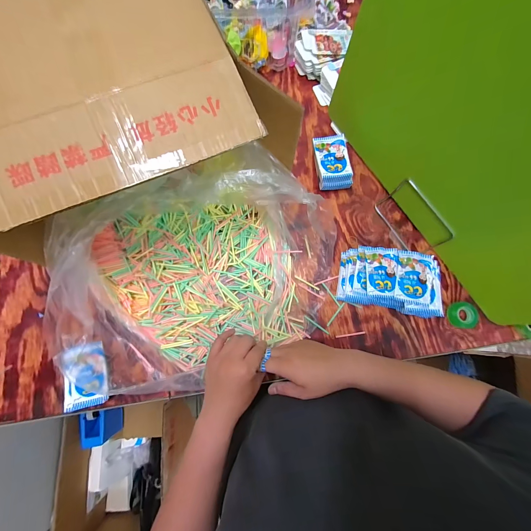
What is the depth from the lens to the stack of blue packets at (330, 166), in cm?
58.1
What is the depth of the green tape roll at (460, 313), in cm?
52.3
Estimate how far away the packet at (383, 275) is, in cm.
50.6
